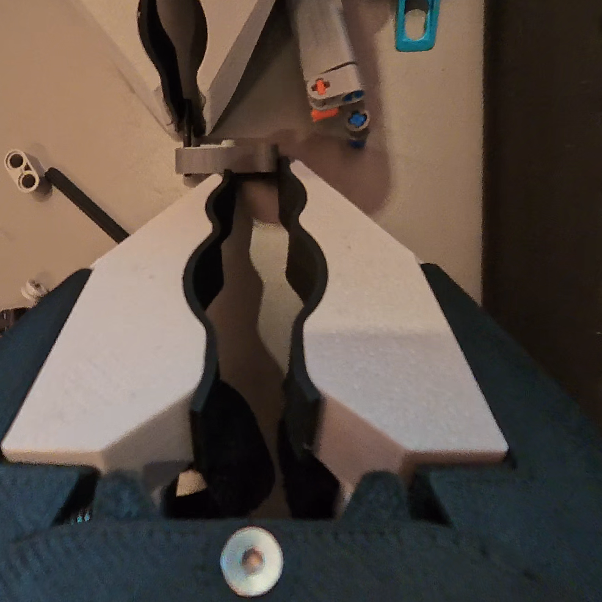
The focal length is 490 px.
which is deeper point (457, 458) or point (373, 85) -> Point (373, 85)
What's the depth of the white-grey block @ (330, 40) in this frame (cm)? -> 12.6 centimetres
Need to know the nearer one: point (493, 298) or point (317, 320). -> Point (317, 320)
